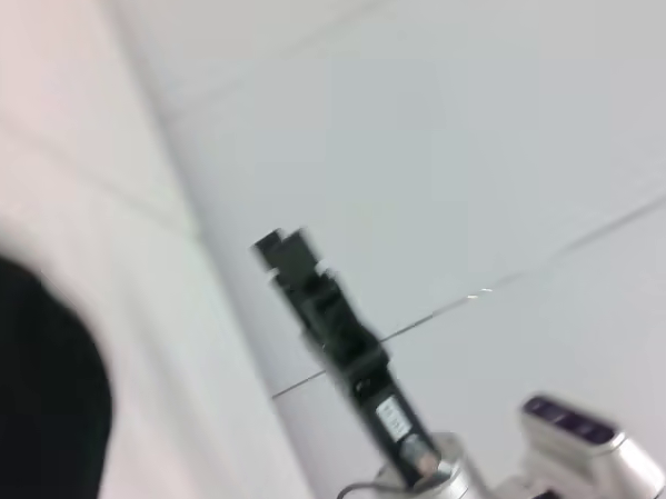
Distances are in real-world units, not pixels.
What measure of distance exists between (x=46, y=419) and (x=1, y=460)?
4.0 cm

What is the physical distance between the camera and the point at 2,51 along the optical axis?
0.46 m

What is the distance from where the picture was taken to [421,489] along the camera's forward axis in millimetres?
419

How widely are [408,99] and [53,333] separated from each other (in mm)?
545

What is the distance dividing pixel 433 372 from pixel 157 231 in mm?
334

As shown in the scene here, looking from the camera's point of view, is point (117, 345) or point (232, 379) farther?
point (232, 379)

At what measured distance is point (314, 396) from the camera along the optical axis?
0.76 metres

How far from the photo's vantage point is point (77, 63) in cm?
60.0

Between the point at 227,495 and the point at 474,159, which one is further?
the point at 474,159

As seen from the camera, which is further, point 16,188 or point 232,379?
point 232,379

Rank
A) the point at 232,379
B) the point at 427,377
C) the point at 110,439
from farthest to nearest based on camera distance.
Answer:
the point at 427,377, the point at 232,379, the point at 110,439

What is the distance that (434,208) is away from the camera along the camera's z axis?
0.77 m

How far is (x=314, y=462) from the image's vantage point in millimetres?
741

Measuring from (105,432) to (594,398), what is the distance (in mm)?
539

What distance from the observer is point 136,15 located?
0.86 meters

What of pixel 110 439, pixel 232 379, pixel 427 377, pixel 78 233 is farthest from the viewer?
pixel 427 377

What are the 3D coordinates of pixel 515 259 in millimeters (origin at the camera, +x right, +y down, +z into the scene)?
(198, 11, 745)

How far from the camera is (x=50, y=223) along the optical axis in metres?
0.41

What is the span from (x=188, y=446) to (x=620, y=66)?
1.989 ft

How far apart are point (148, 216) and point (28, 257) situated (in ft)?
0.75

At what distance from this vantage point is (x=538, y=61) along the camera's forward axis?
30.22 inches

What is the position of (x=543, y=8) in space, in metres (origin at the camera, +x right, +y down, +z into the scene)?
(0.234, -0.270, 0.773)

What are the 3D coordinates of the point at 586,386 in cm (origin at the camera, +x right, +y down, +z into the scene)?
(26.5, 14.3, 71.9)
